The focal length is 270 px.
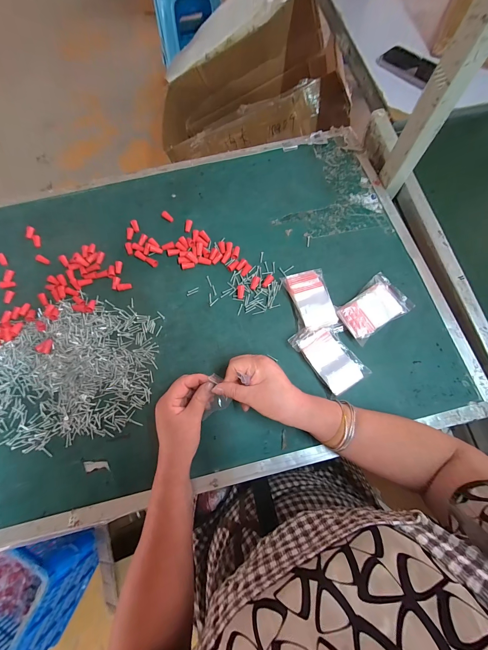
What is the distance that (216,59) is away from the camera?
102.0 cm

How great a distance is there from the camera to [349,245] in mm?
481

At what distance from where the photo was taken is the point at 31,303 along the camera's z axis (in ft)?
1.527

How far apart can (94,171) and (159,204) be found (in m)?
1.559

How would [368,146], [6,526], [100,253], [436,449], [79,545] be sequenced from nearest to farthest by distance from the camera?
[436,449] < [6,526] < [100,253] < [368,146] < [79,545]

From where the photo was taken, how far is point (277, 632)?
189 millimetres

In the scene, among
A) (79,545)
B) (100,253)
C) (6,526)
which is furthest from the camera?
(79,545)

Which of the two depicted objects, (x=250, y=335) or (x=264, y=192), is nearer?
(x=250, y=335)

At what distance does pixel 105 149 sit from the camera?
5.470 ft

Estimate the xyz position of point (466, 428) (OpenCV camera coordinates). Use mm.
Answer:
(394, 184, 472)

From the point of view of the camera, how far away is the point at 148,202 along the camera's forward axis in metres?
0.528

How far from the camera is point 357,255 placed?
0.473 meters

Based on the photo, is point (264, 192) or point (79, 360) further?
point (264, 192)

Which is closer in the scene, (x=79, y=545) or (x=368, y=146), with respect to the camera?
(x=368, y=146)

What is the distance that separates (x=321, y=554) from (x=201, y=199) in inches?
21.93

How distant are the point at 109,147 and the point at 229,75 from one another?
3.305 feet

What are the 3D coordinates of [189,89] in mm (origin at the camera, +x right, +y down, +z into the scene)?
(-221, -956, 1080)

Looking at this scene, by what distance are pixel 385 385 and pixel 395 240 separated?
0.878 ft

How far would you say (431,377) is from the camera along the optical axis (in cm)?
40.1

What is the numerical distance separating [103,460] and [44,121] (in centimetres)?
224.4

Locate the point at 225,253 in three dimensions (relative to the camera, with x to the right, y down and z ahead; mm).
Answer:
(-33, -128, 476)

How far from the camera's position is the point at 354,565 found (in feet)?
0.675

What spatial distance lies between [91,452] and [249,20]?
1.402m
